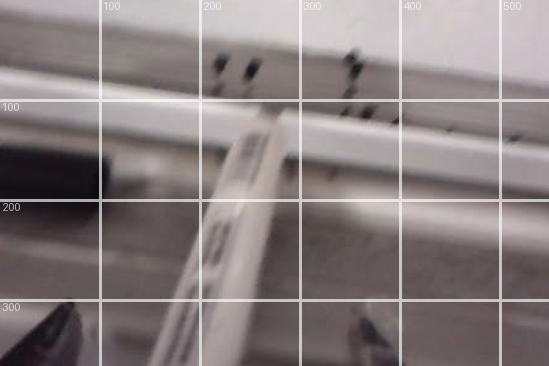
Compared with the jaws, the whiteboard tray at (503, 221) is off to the right.
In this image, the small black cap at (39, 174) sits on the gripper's left.
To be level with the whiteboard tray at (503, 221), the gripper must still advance 5.7cm.
